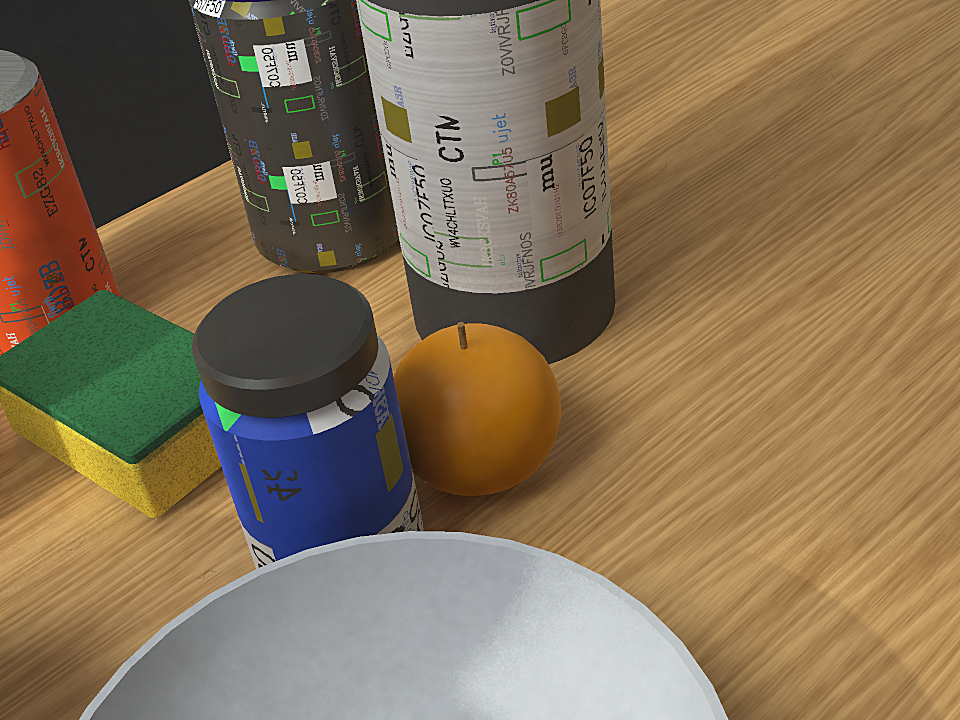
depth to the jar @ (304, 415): 37.3 centimetres
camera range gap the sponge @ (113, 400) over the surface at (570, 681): 10.1 centimetres
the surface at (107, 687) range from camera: 35.4 centimetres
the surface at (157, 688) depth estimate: 36.5 centimetres
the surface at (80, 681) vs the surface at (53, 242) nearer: The surface at (80, 681)
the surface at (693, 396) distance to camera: 49.0 centimetres
